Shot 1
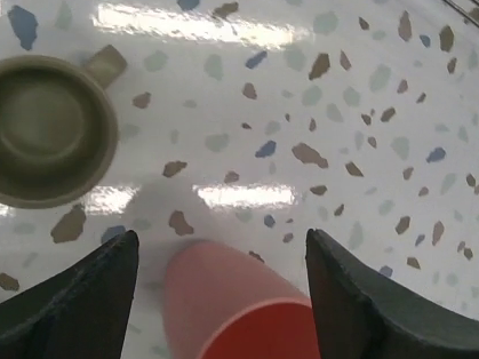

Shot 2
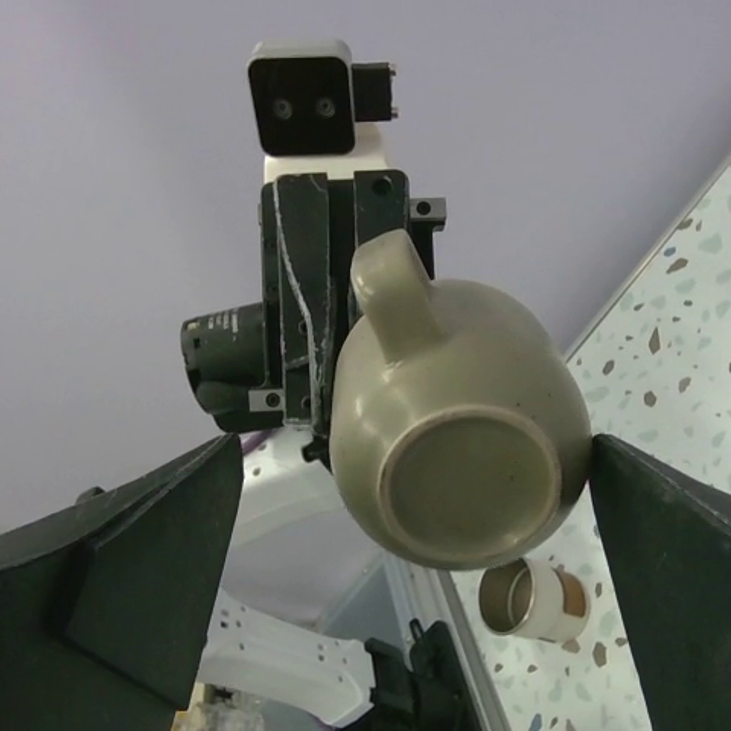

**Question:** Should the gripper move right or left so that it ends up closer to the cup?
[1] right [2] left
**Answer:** 1

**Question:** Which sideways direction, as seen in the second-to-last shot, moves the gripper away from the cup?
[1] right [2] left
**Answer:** 1

